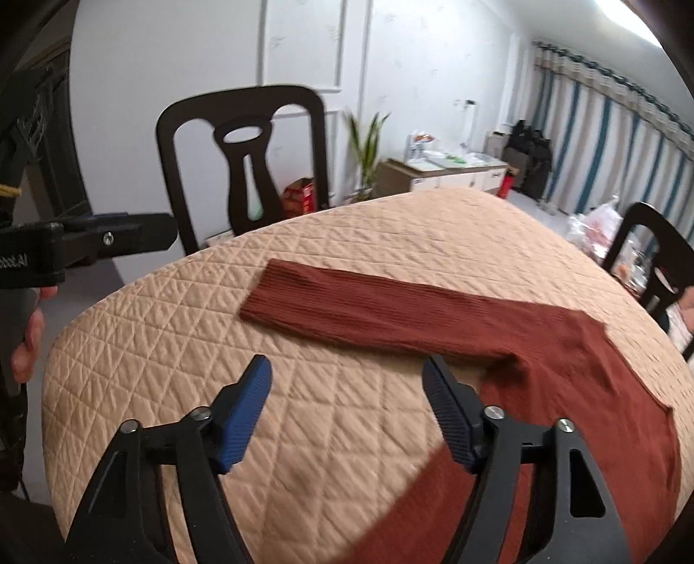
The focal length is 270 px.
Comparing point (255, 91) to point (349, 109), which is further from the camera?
point (349, 109)

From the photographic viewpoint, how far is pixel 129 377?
14.7 cm

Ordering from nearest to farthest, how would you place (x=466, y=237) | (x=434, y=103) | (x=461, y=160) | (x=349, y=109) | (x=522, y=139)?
(x=466, y=237) → (x=349, y=109) → (x=434, y=103) → (x=461, y=160) → (x=522, y=139)

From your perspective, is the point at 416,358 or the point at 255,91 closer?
the point at 416,358

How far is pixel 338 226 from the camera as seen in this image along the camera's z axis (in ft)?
1.020

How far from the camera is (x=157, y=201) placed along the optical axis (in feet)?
3.194

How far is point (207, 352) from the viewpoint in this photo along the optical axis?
175 millimetres

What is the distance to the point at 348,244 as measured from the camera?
0.284 m

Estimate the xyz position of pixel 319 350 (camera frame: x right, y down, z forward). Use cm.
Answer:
(-1.8, 4.1, 18.6)

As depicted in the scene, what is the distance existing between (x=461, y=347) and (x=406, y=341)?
0.136 ft

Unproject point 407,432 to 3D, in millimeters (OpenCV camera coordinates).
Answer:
(39, 86, 145)

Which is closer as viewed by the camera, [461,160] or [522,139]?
[461,160]

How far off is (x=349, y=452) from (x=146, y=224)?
158 mm

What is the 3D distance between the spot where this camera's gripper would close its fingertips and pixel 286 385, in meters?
0.058

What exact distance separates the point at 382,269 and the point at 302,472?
0.192m

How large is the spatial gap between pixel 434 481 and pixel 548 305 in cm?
22.1

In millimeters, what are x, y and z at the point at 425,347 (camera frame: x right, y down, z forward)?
(58, 39, 181)

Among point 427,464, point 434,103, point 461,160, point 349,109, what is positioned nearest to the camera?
point 427,464

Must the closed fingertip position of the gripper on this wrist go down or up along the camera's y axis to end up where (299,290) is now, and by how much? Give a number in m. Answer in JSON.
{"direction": "up", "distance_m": 0.037}

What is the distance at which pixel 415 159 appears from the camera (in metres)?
1.592

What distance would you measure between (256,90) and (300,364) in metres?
0.570

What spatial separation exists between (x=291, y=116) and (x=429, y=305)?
1.338 m

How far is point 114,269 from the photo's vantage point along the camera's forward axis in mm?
970

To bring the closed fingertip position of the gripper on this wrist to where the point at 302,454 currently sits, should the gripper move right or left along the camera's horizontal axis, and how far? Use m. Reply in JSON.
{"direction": "left", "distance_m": 0.025}

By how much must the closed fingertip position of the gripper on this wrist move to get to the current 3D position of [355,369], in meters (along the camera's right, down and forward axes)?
(0.006, 0.016, 0.048)

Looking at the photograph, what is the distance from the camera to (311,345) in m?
0.189

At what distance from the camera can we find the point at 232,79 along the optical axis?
82.5cm
